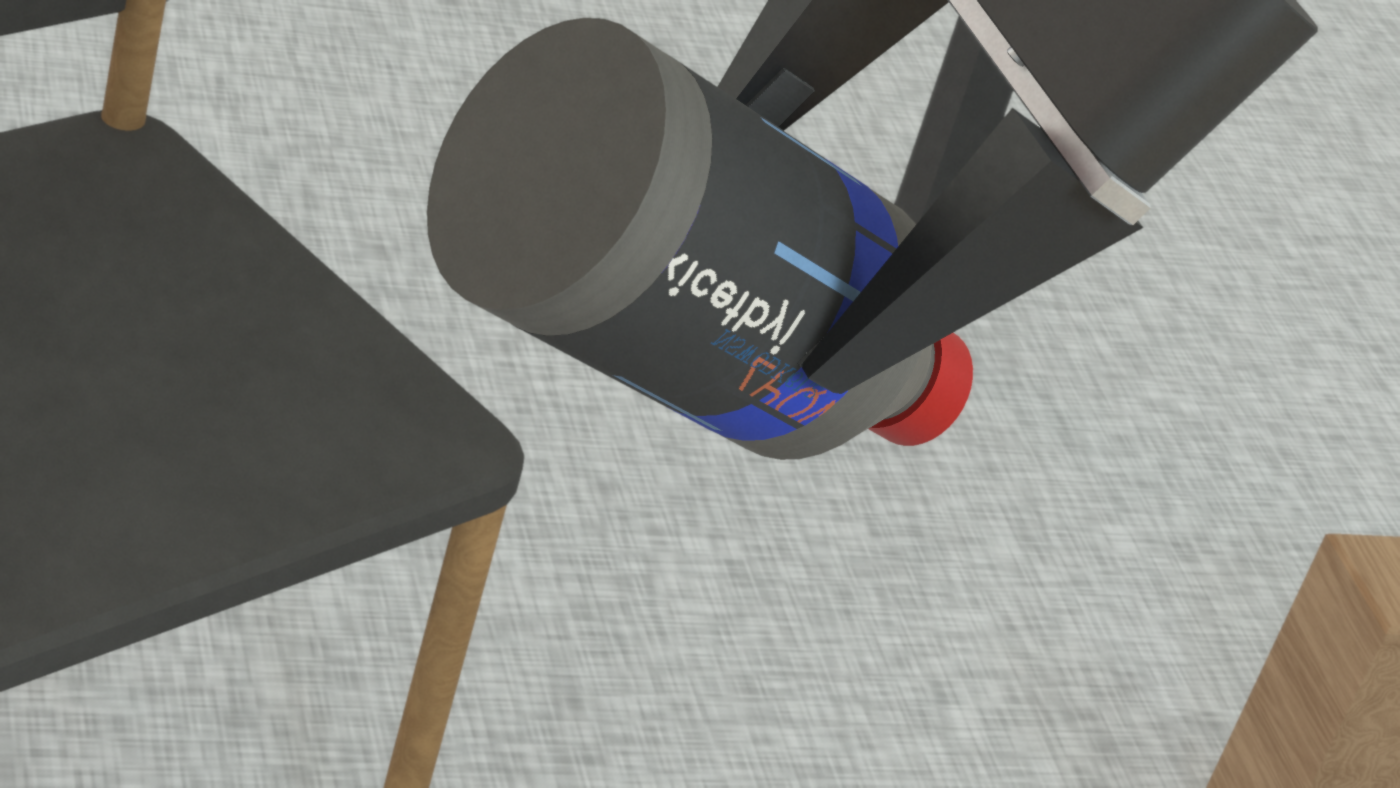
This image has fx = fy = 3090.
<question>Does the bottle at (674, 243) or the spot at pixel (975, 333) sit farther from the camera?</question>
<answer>The spot at pixel (975, 333).</answer>
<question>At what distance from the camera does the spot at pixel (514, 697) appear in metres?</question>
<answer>2.33 m.</answer>
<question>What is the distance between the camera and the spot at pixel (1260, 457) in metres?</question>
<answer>2.86 m.</answer>
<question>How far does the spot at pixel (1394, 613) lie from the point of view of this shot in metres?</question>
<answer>2.17 m.</answer>
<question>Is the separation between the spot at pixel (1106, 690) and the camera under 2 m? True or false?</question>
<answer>False.</answer>
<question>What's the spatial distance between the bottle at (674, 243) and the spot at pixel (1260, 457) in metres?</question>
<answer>2.30 m.</answer>
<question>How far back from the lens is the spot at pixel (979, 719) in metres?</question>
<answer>2.45 m.</answer>
